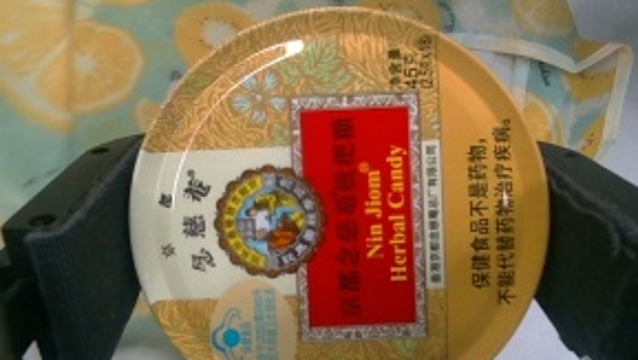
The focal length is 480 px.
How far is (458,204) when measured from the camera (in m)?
0.073

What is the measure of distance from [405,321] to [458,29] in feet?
0.728

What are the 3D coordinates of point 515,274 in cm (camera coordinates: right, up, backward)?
(3.0, -1.4, -7.3)

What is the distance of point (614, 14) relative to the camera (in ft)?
0.972

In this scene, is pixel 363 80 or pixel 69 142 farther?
pixel 69 142

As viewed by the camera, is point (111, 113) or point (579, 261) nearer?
point (579, 261)

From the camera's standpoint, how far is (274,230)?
71 millimetres

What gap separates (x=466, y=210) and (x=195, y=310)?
43 millimetres

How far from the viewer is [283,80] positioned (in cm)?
7.4

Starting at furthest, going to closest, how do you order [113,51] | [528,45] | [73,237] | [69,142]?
[528,45], [113,51], [69,142], [73,237]

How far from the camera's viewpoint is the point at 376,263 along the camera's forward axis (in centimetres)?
7.2

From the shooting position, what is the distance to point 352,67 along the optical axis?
0.074 meters

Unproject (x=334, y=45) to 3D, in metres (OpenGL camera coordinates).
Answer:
(0.002, 0.020, -0.074)

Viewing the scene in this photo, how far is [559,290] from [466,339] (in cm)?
1.8

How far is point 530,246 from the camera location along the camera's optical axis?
7.3 cm

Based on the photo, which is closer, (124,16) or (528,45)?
(124,16)

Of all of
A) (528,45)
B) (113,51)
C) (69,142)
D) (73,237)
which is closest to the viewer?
(73,237)

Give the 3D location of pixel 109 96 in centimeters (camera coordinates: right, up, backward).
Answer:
(-9.3, 3.7, -20.9)

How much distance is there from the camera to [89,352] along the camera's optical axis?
6.7 cm

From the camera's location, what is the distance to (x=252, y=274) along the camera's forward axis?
0.071m

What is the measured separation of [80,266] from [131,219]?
0.033 feet
